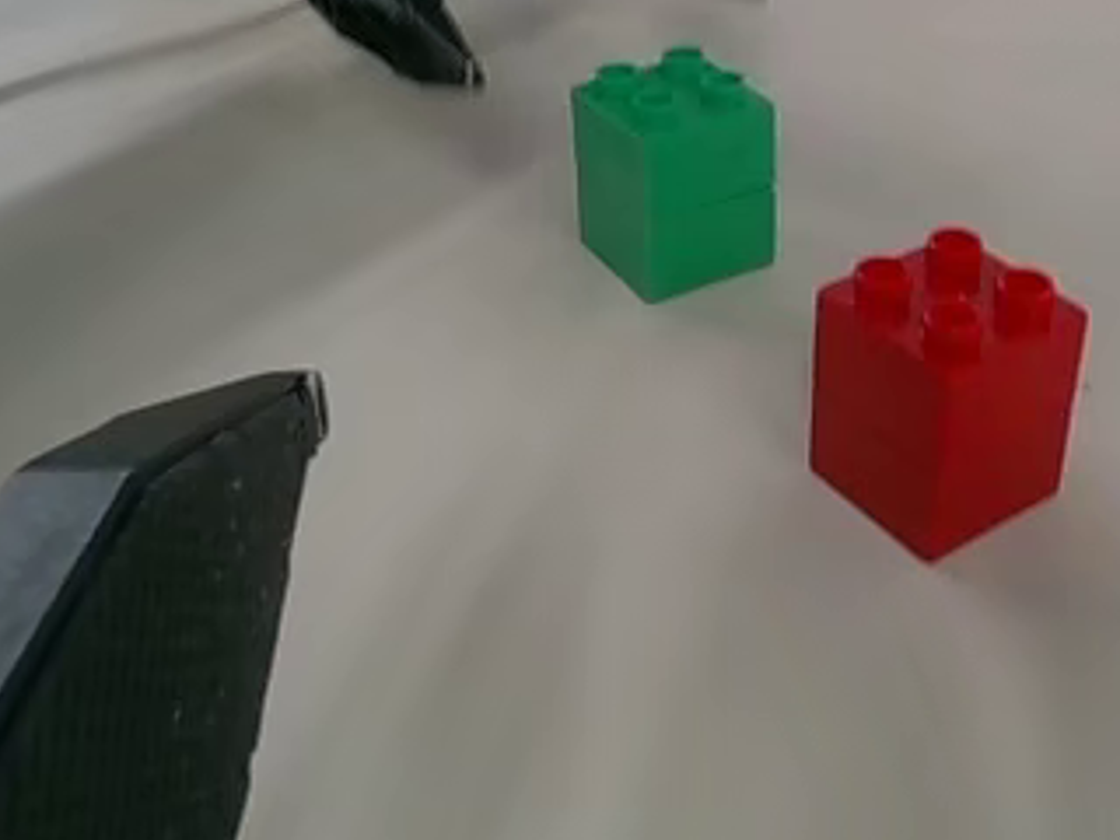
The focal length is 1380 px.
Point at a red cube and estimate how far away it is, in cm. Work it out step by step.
Pixel: (946, 372)
Edges: (937, 559), (958, 234)
Size in pixels = √((958 - 937)² + (559 - 234)²) = 326 px
Physical size ≈ 5.2 cm
Depth = focal length × physical size / size in pixels = 1380 × 5.2 / 326 = 22.0 cm
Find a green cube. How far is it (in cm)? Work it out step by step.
Pixel: (673, 138)
Edges: (675, 50), (675, 295)
Size in pixels = 295 - 50 = 245 px
Physical size ≈ 5.0 cm
Depth = focal length × physical size / size in pixels = 1380 × 5.0 / 245 = 28.2 cm
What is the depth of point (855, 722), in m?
0.191
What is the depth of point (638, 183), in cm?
27.5
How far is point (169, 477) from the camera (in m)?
0.077
